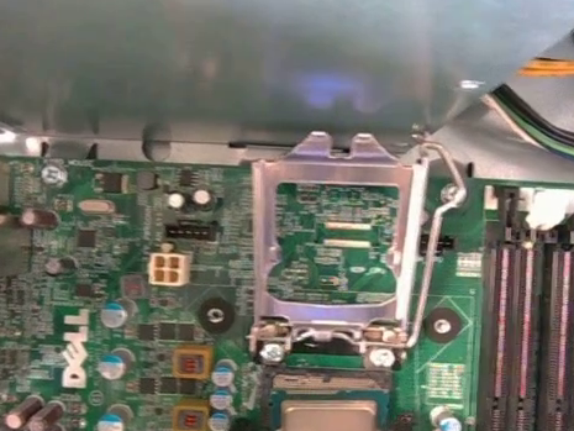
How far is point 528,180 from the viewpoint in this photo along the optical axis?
0.562 feet

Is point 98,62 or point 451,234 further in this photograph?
point 451,234

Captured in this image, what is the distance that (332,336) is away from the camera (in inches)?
6.07

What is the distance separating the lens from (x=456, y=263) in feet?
0.527

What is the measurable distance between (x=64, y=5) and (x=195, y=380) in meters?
0.121

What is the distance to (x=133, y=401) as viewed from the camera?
0.159 m

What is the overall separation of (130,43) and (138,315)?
101mm

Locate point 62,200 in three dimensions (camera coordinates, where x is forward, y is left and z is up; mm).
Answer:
(163, 74, 5)

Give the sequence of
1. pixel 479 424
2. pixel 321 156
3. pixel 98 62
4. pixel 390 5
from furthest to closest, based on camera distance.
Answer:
pixel 479 424
pixel 321 156
pixel 98 62
pixel 390 5

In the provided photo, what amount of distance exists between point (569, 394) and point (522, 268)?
0.143 feet

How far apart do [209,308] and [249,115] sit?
0.066 metres

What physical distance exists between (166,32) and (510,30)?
2.02 inches

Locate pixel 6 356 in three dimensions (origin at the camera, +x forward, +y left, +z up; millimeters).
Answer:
(160, 93, -47)

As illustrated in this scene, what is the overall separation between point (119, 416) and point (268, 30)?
0.131 metres

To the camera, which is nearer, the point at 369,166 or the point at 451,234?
the point at 369,166

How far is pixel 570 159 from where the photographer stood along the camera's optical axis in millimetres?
161

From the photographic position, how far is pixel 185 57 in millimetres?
89

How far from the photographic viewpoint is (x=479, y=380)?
15.7 centimetres

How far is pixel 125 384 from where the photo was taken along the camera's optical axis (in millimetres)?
159

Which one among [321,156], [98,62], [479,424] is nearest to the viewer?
[98,62]

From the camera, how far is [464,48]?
77 millimetres

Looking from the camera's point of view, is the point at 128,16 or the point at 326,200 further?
the point at 326,200

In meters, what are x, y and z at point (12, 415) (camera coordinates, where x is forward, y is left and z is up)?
(0.147, 0.085, -0.062)
